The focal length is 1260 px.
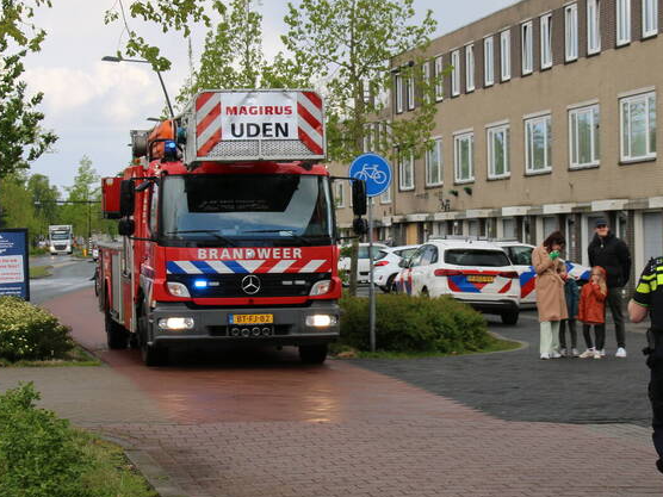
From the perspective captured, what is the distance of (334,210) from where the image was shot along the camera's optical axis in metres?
15.9

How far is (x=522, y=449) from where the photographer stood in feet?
32.2

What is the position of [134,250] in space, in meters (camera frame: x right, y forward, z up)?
(-2.67, 17.36, -0.03)

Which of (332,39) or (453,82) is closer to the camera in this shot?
(332,39)

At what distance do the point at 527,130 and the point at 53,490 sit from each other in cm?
4066

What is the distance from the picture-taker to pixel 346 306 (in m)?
19.6

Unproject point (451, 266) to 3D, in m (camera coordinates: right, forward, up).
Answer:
(2.44, 25.60, -0.36)

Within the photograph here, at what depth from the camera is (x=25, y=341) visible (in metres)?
16.8

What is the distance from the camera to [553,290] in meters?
17.3

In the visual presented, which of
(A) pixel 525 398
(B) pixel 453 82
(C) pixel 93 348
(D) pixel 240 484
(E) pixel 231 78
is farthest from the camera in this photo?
(B) pixel 453 82

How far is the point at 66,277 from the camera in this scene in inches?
2714

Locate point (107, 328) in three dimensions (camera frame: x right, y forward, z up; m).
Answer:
(-3.72, 21.38, -1.33)

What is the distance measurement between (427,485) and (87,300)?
108 ft

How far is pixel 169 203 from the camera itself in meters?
15.5

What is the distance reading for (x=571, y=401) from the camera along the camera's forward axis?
12924 millimetres

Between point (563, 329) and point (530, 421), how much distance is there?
12.1 meters

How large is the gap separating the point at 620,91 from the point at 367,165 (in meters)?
21.4

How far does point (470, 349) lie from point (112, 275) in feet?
19.3

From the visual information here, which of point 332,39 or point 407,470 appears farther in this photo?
point 332,39

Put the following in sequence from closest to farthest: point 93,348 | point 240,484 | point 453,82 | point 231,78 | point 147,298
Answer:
point 240,484 → point 147,298 → point 93,348 → point 231,78 → point 453,82

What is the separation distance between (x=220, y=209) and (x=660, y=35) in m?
23.5

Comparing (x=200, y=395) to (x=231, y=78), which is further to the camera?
(x=231, y=78)

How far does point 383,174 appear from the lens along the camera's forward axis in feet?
60.7
